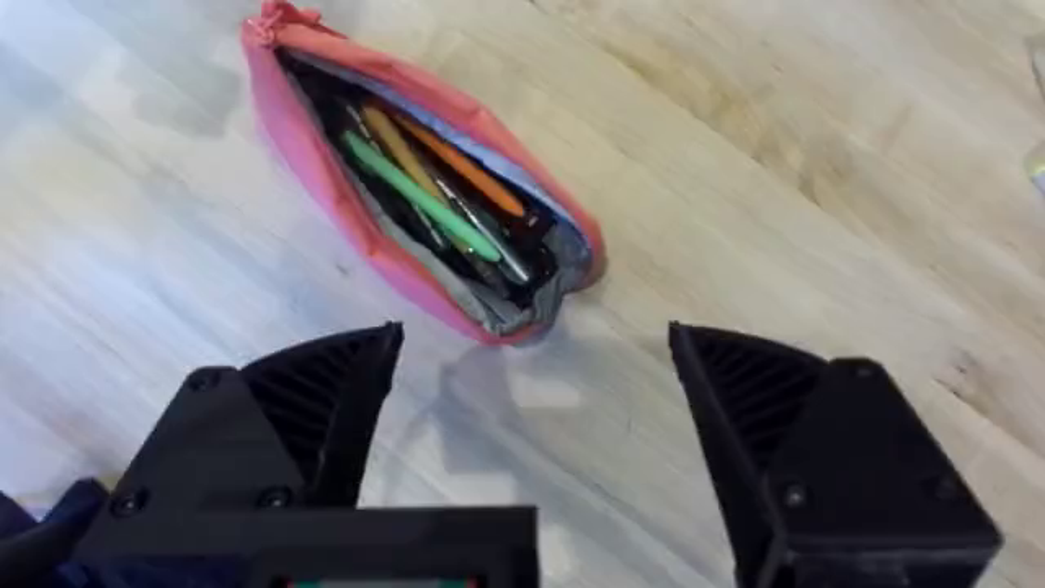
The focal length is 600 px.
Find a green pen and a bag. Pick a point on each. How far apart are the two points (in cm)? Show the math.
Green pen: pixel (371, 160), depth ≈ 33.5 cm
Bag: pixel (324, 80), depth ≈ 32.4 cm
Gap across the image ≈ 4.7 cm
Depth gap = 33.5 - 32.4 = 1.1 cm
Total distance = sqrt(gap across the image^2 + depth gap^2) = sqrt(4.7^2 + 1.1^2) = 4.8 cm
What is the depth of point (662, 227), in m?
0.376
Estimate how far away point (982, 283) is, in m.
0.370
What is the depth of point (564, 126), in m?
0.380
